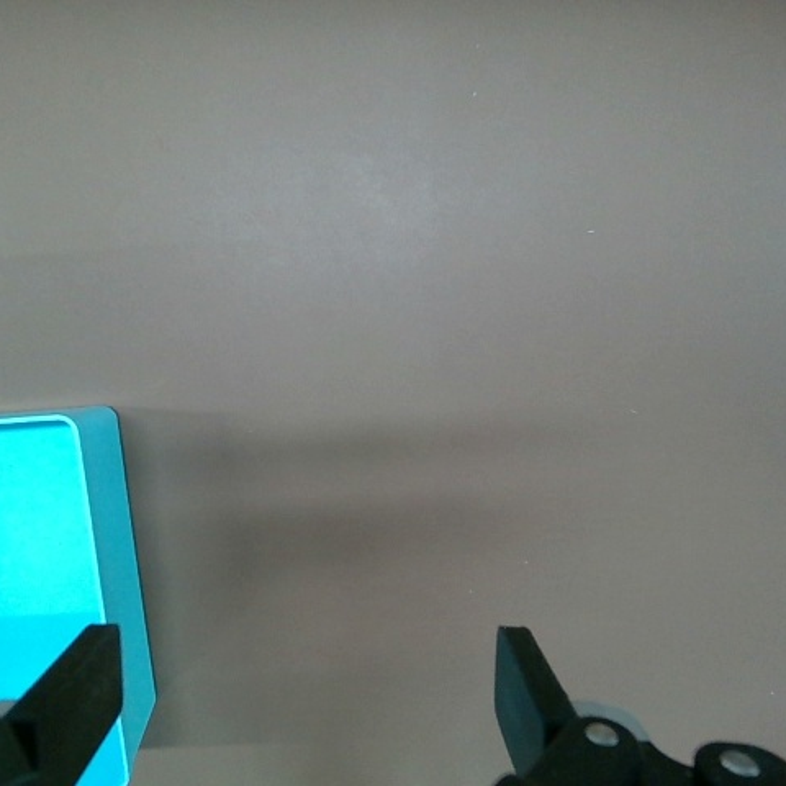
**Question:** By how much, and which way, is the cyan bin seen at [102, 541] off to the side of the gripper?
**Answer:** It comes to 192 mm to the left.

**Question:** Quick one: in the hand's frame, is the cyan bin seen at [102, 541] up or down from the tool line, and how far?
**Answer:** It's 82 mm down.

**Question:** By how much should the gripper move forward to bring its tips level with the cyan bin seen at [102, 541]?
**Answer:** Something like 341 mm.

